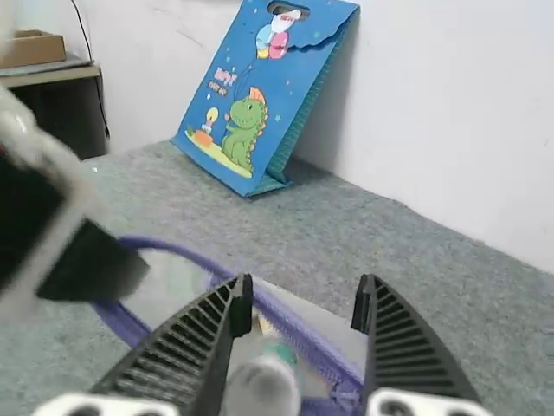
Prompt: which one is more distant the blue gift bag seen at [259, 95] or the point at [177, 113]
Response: the point at [177, 113]

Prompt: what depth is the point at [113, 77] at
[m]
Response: around 1.173 m

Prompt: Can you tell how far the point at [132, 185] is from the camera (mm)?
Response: around 499 mm

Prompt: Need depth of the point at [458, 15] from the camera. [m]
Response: around 0.411 m

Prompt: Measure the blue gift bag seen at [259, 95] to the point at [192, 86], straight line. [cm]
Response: around 38.4 cm

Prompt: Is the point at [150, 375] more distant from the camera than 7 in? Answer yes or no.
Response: no

